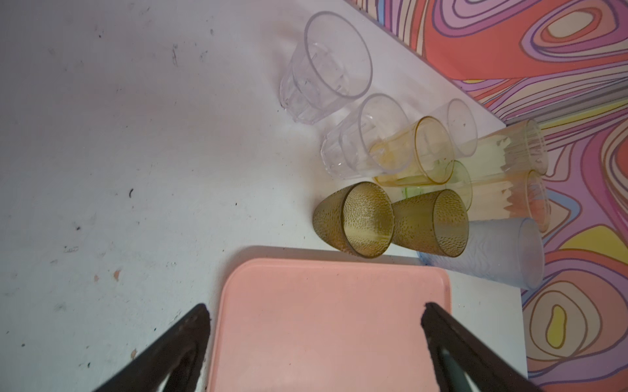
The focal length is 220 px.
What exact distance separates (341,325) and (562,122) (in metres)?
0.780

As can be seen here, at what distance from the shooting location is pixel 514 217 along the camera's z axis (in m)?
0.303

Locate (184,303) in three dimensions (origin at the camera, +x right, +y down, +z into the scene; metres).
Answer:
(-0.119, 0.095, 0.201)

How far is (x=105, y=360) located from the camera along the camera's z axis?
0.560 feet

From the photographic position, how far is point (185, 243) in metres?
0.207

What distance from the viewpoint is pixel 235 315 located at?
219 mm

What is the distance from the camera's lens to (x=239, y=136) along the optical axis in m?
0.246

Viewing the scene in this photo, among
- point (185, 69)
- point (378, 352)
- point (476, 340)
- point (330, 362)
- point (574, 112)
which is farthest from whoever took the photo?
point (574, 112)

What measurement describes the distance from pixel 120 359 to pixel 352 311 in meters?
0.236

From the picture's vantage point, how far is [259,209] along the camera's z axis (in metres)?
0.247

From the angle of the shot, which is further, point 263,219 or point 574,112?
point 574,112

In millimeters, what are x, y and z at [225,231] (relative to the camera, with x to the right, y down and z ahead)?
(-92, 38, 226)

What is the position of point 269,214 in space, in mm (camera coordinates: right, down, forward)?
(-52, 24, 252)

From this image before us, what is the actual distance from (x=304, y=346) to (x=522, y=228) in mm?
291

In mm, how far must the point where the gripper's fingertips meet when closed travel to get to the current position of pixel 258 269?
155

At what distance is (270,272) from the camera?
242 mm

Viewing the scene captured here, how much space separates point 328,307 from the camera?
272 millimetres

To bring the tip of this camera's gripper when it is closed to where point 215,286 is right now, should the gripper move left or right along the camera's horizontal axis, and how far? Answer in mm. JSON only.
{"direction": "left", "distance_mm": 98}

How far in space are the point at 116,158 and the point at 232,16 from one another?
0.196 m

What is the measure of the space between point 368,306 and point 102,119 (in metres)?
0.348

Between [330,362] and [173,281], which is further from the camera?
[330,362]

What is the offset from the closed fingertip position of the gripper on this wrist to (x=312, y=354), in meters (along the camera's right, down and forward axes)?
(-0.003, 0.125, 0.159)

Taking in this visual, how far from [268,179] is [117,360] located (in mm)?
192

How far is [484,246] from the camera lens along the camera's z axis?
28.2 cm

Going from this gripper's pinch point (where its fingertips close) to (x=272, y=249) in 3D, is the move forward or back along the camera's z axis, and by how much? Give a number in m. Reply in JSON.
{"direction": "forward", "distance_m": 0.153}

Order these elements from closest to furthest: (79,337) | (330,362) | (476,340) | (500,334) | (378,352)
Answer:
(476,340)
(79,337)
(330,362)
(378,352)
(500,334)

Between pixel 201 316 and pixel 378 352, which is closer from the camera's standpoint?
pixel 201 316
